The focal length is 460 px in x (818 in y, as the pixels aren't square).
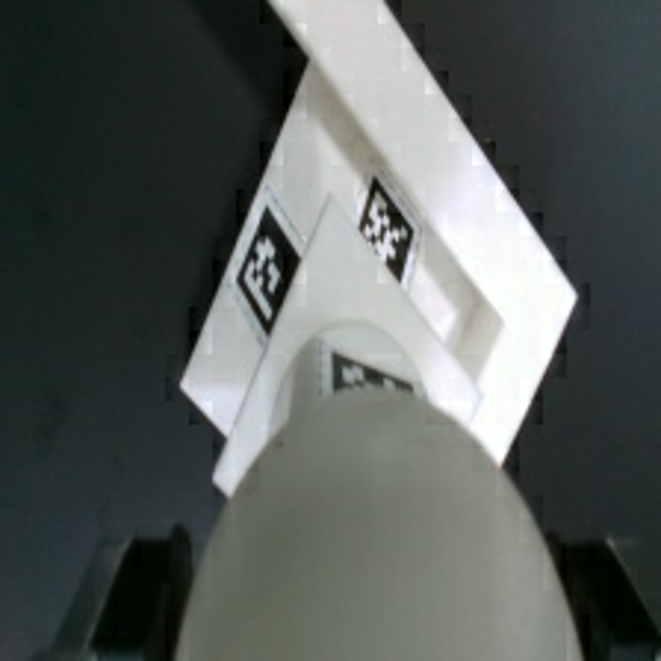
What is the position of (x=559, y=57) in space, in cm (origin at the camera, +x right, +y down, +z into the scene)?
(9.2, -6.2, 19.1)

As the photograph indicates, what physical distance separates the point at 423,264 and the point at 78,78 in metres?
0.137

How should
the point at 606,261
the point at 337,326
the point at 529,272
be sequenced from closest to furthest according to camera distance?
the point at 337,326, the point at 529,272, the point at 606,261

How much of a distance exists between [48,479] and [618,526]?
259mm

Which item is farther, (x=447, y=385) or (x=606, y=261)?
(x=606, y=261)

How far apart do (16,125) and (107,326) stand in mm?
52

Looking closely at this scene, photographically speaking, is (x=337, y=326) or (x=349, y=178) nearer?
(x=337, y=326)

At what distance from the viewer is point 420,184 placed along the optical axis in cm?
16.2

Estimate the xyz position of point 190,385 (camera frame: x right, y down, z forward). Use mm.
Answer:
(-58, 13, 185)

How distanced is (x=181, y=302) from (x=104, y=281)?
0.097 ft

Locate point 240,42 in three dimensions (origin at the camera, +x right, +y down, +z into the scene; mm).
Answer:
(-36, -61, 178)

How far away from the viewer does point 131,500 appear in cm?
20.0

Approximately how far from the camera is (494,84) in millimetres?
190

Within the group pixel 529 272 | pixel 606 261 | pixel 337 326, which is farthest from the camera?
pixel 606 261

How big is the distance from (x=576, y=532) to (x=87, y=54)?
24.2 cm

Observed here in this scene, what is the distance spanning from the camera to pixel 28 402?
189 millimetres

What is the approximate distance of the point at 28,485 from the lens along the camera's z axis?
0.194 m

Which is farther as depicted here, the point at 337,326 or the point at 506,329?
the point at 506,329

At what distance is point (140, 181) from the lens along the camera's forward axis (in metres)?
0.182

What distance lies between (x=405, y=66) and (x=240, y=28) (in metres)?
0.065

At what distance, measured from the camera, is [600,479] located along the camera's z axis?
22.1 cm

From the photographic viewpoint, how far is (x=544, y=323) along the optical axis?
0.580 feet

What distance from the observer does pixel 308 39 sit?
152 mm
